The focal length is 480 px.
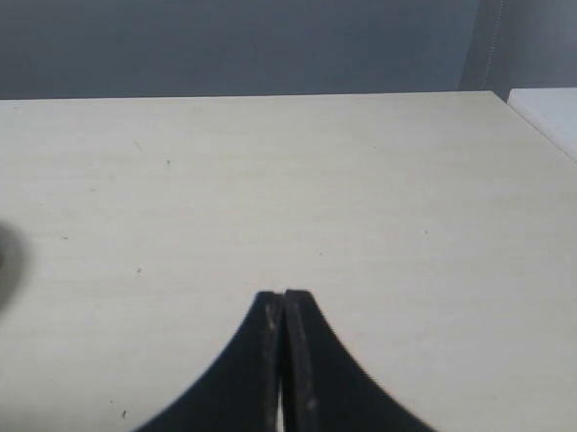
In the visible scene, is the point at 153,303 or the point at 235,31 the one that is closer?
the point at 153,303

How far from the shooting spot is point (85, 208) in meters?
0.432

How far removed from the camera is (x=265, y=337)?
0.093m

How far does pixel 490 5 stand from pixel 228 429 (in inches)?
35.14

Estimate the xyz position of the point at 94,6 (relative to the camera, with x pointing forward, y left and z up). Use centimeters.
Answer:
(76.3, 30.8, 33.4)

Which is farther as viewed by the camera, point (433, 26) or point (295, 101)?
point (433, 26)

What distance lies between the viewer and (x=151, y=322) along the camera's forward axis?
329 mm

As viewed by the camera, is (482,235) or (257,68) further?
(257,68)

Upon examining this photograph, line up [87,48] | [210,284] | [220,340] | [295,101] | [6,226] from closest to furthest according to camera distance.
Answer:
[220,340] → [210,284] → [6,226] → [295,101] → [87,48]

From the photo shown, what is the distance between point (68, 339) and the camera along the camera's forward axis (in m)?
0.318

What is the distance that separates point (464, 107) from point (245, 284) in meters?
0.402

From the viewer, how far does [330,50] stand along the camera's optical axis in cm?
84.9

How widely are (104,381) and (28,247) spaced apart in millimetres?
155

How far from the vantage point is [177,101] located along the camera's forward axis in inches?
24.26

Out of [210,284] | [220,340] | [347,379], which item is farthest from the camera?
[210,284]

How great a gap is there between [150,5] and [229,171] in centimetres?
44.2

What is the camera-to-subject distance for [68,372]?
29.7 centimetres

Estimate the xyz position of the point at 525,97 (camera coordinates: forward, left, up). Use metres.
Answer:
(0.615, -0.301, 0.151)

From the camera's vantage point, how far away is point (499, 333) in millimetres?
328

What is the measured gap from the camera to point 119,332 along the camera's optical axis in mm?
322

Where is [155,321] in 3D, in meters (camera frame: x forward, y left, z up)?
(0.329, 0.089, -0.071)

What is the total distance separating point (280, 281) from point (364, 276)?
63mm
